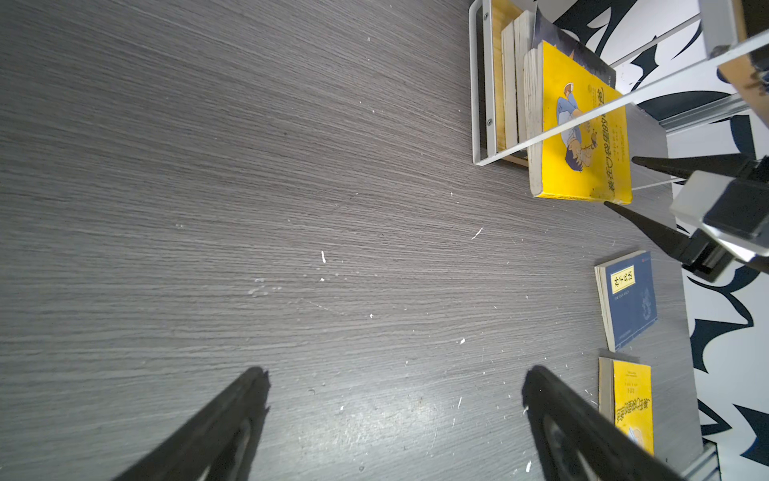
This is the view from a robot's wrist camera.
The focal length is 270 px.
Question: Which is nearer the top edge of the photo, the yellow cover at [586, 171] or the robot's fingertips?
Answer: The yellow cover at [586, 171].

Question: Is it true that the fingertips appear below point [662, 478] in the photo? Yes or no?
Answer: No.

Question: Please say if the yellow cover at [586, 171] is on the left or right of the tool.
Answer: right

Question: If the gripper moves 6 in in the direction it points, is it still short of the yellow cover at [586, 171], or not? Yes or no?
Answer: Yes.

